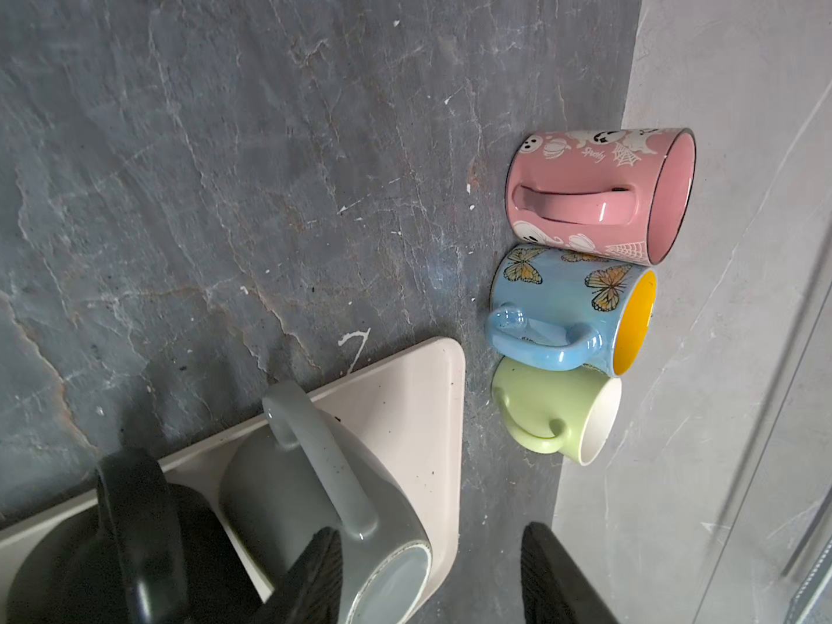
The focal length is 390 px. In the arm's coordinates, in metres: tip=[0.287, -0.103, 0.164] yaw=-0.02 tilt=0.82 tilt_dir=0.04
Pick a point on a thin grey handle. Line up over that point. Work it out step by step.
Thin grey handle: pixel (299, 428)
Going straight down, the gripper lands at: (198, 350)
Offset right in the image: about 0.017 m
Offset up in the image: about -0.024 m
Image right, in the arm's axes = (cos(yaw), sin(yaw)) = (cos(-0.02), sin(-0.02)) = (1.000, -0.020)
Image up, in the arm's axes = (-sin(yaw), cos(yaw)) = (0.020, 1.000)
Move = offset right * image right + offset up * image up = 0.017 * (1.000, -0.020) + (-0.024) * (0.020, 1.000) = (0.017, -0.024) m
New position = tip + move = (0.287, -0.103) + (0.017, -0.024) = (0.304, -0.127) m
Distance to move = sqrt(0.017^2 + (-0.024)^2) = 0.029 m
Lined up before moving (within 0.02 m)? 0.029 >= 0.02, so no
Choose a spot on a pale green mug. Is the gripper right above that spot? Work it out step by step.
Pale green mug: pixel (559, 408)
Going straight down, the gripper lands at: (198, 350)
Offset right in the image: about 0.235 m
Offset up in the image: about -0.112 m
Image right, in the arm's axes = (cos(yaw), sin(yaw)) = (cos(-0.02), sin(-0.02)) = (1.000, -0.020)
Image up, in the arm's axes = (-sin(yaw), cos(yaw)) = (0.020, 1.000)
Move = offset right * image right + offset up * image up = 0.235 * (1.000, -0.020) + (-0.112) * (0.020, 1.000) = (0.233, -0.117) m
New position = tip + move = (0.287, -0.103) + (0.233, -0.117) = (0.520, -0.220) m
Distance to move = sqrt(0.233^2 + (-0.117)^2) = 0.261 m
Lined up (within 0.02 m)? 0.261 >= 0.02, so no
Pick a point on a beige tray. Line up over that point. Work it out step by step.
Beige tray: pixel (400, 401)
Going straight down, the gripper lands at: (198, 350)
Offset right in the image: about 0.123 m
Offset up in the image: about -0.085 m
Image right, in the arm's axes = (cos(yaw), sin(yaw)) = (cos(-0.02), sin(-0.02)) = (1.000, -0.020)
Image up, in the arm's axes = (-sin(yaw), cos(yaw)) = (0.020, 1.000)
Move = offset right * image right + offset up * image up = 0.123 * (1.000, -0.020) + (-0.085) * (0.020, 1.000) = (0.121, -0.087) m
New position = tip + move = (0.287, -0.103) + (0.121, -0.087) = (0.408, -0.190) m
Distance to move = sqrt(0.121^2 + (-0.087)^2) = 0.149 m
Lined up before moving (within 0.02 m)? 0.149 >= 0.02, so no
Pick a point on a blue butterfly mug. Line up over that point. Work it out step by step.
Blue butterfly mug: pixel (571, 301)
Going straight down, the gripper lands at: (198, 350)
Offset right in the image: about 0.228 m
Offset up in the image: about -0.017 m (as if seen from straight overhead; perspective puts the point's pixel above the landing spot)
Image right, in the arm's axes = (cos(yaw), sin(yaw)) = (cos(-0.02), sin(-0.02)) = (1.000, -0.020)
Image up, in the arm's axes = (-sin(yaw), cos(yaw)) = (0.020, 1.000)
Move = offset right * image right + offset up * image up = 0.228 * (1.000, -0.020) + (-0.017) * (0.020, 1.000) = (0.228, -0.022) m
New position = tip + move = (0.287, -0.103) + (0.228, -0.022) = (0.515, -0.125) m
Distance to move = sqrt(0.228^2 + (-0.022)^2) = 0.229 m
Lined up before moving (within 0.02 m)? 0.229 >= 0.02, so no
